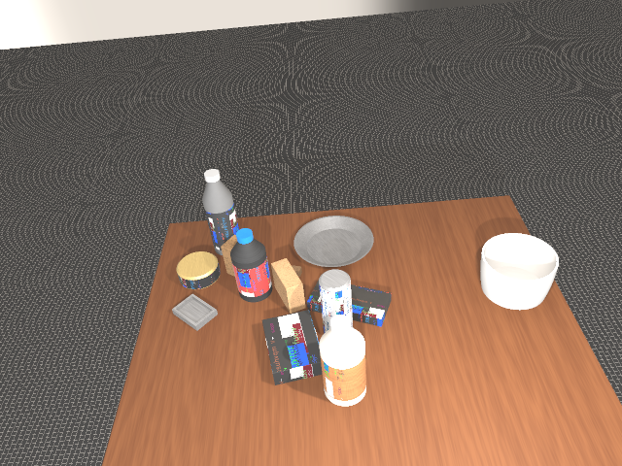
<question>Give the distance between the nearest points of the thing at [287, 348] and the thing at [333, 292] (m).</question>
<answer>0.017</answer>
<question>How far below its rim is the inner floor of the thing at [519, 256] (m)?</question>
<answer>0.077</answer>
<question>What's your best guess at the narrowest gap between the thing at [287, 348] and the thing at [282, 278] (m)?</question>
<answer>0.030</answer>
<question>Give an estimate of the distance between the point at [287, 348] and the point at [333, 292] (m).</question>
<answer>0.131</answer>
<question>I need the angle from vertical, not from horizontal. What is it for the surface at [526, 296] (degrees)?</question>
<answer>6</answer>
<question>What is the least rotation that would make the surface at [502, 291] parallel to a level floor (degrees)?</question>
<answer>85</answer>
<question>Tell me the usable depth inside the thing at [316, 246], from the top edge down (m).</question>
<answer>0.016</answer>
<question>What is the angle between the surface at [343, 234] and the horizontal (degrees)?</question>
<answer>1</answer>
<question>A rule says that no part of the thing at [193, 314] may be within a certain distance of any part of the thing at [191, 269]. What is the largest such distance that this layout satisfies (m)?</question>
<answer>0.020</answer>
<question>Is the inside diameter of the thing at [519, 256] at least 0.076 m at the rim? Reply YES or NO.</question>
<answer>YES.</answer>
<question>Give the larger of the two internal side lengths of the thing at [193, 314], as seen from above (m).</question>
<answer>0.061</answer>
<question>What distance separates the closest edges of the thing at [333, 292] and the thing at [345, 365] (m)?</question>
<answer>0.058</answer>
